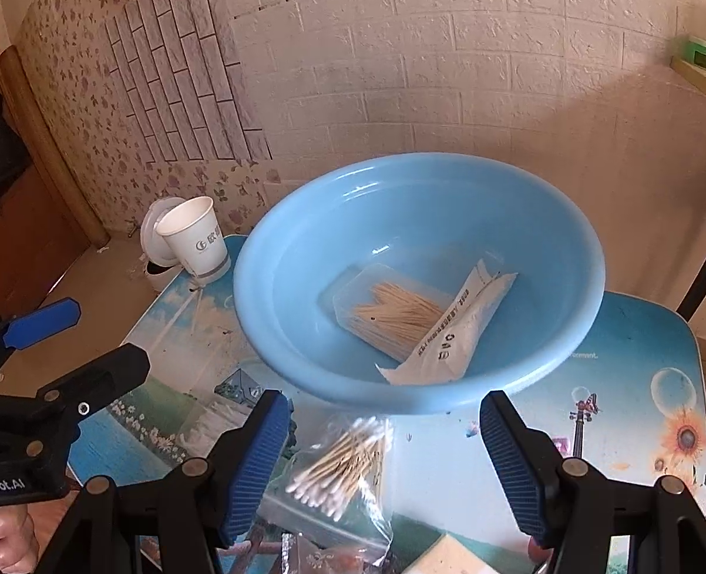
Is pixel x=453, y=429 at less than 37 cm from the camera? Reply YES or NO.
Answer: YES.
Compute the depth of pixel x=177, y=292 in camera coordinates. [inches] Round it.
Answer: 16 in.
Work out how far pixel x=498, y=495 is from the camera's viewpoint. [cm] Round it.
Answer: 19 cm.
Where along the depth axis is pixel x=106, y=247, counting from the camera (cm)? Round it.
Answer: 181 cm.
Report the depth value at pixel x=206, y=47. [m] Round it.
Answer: 0.71 m.
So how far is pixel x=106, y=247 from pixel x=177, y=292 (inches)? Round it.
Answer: 76 in.
